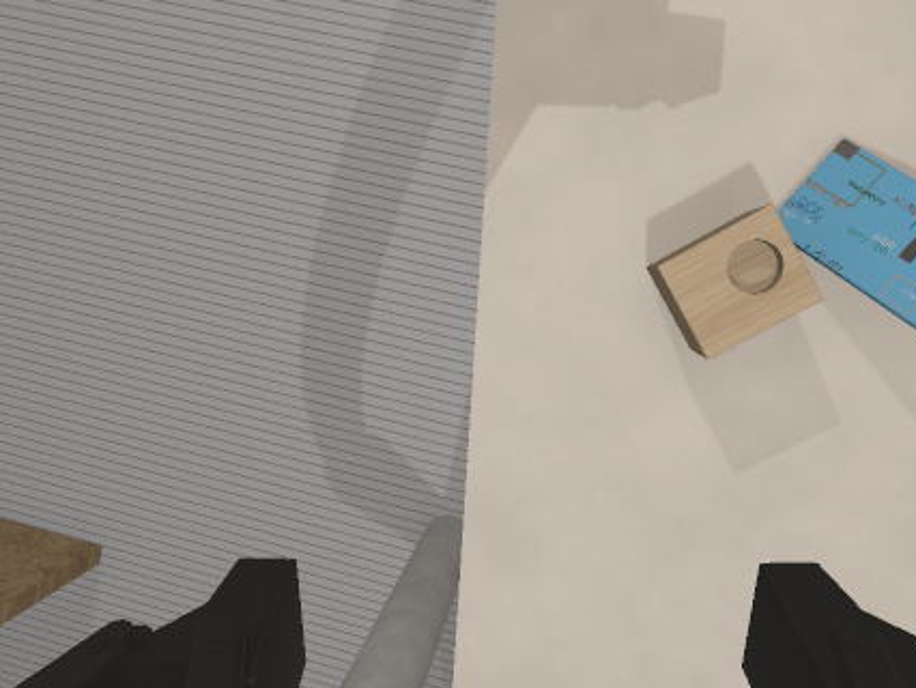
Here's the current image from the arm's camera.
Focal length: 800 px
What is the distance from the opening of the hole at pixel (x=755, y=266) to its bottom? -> 1.1 centimetres
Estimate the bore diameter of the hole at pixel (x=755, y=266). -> 2.6 centimetres
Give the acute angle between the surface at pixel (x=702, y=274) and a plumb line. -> 90°
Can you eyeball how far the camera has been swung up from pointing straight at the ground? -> 9°
